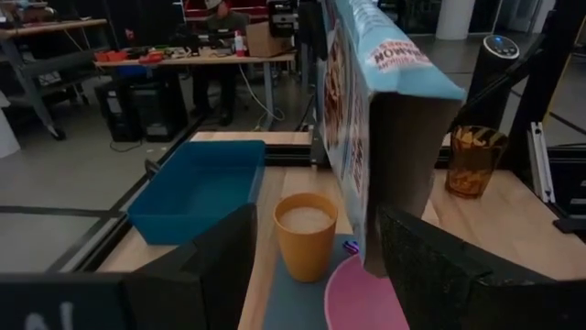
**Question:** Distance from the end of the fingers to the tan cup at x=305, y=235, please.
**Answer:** 23.4cm

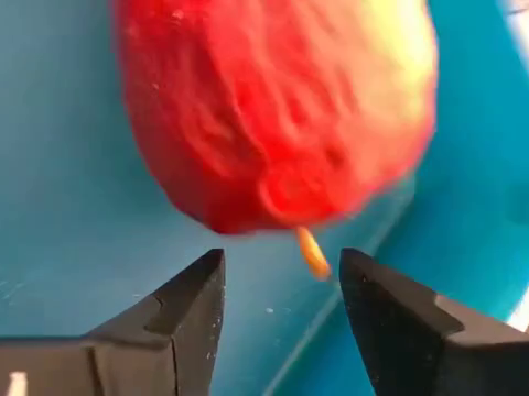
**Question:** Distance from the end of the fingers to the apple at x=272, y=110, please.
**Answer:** 5.5cm

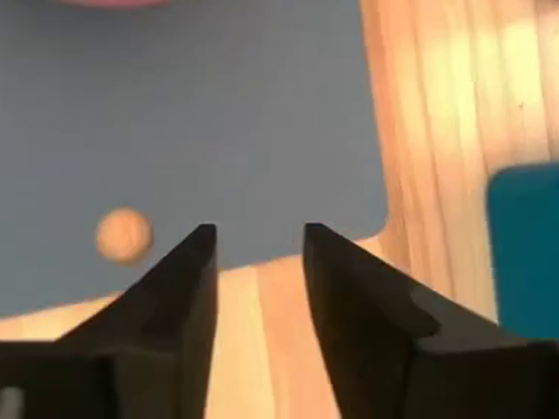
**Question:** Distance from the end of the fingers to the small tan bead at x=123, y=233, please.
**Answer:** 12.3cm

